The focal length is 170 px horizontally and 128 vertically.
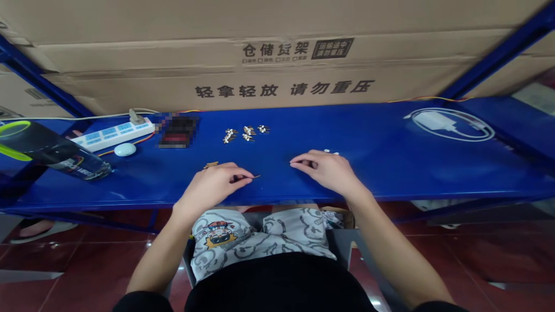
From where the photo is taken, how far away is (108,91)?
0.40 m

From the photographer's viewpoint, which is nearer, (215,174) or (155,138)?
(215,174)

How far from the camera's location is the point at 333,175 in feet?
1.07

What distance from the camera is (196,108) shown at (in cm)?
50.7

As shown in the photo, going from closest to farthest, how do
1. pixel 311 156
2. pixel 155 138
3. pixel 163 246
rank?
pixel 163 246 < pixel 311 156 < pixel 155 138

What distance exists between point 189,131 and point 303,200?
0.45 meters

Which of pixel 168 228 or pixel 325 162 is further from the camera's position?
pixel 325 162

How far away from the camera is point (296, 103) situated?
0.56 meters

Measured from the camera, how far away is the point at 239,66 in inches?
15.92

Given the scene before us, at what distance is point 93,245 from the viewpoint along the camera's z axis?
0.80 meters

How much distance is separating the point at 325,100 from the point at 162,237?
0.61 m

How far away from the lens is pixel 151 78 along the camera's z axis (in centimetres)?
39.3

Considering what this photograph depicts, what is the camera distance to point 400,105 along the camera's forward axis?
2.025 ft

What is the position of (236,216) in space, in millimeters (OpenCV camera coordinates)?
(-138, 267, 552)

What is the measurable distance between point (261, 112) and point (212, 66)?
0.21 metres

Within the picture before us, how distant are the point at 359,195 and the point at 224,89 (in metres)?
0.46

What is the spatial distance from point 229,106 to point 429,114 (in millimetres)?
543

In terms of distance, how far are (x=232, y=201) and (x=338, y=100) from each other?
535 millimetres

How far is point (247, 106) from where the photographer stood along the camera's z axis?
1.756ft

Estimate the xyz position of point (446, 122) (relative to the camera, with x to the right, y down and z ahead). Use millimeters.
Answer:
(416, -111, 531)

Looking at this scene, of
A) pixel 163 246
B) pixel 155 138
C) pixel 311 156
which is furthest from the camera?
pixel 155 138

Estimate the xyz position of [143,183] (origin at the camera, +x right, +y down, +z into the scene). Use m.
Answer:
(-0.368, 0.101, 0.410)
